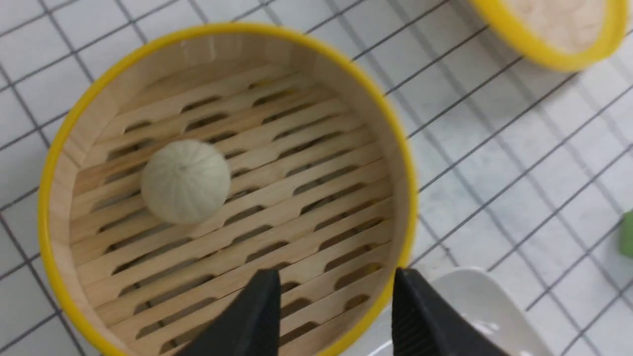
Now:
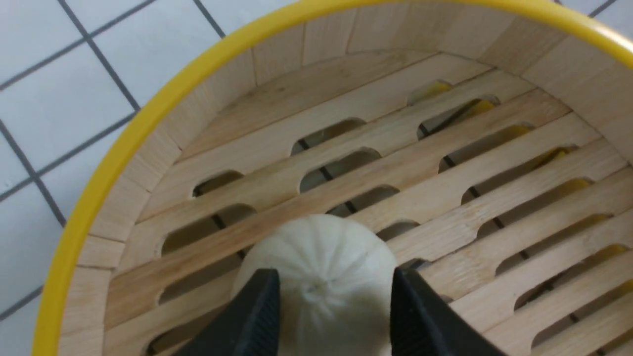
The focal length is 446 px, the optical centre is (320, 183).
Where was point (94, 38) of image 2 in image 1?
[78, 53]
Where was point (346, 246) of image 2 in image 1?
[198, 148]
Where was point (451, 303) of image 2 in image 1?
[258, 189]
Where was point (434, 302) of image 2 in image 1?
on the gripper
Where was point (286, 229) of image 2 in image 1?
[171, 143]
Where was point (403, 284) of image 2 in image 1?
on the gripper
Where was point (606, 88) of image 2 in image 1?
[343, 81]
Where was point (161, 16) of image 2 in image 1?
[120, 42]
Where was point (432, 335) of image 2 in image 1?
on the gripper
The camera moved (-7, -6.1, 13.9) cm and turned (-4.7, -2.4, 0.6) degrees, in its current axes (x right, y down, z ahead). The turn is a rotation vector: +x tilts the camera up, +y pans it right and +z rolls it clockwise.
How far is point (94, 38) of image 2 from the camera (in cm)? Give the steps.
Same point in image 1: (78, 53)
Lens distortion: small
Corrected for the turn = (78, 53) rotated by (4.7, 2.4, -0.6) degrees = (94, 18)
Disparity in y = 18 − 38 = -20 px
Pixels from centre = 18 − 183 = -165 px
Depth = (focal length × move down − pixels from centre × move ahead) / disparity = (446 × (-6.1) − (-165) × 13.9) / (-20) = (-2720.6 − (-2293.5)) / (-20) = -427.1 / (-20) = 21.4 cm
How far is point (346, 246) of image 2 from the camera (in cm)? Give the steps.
Same point in image 1: (198, 148)
Lens distortion: small
Corrected for the turn = (198, 148) rotated by (4.7, 2.4, -0.6) degrees = (216, 113)
Disparity in y = 113 − 246 = -133 px
Pixels from centre = 113 − 183 = -70 px
Depth = (focal length × move down − pixels from centre × move ahead) / disparity = (446 × (-6.1) − (-70) × 13.9) / (-133) = (-2720.6 − (-973)) / (-133) = -1747.6 / (-133) = 13.1 cm
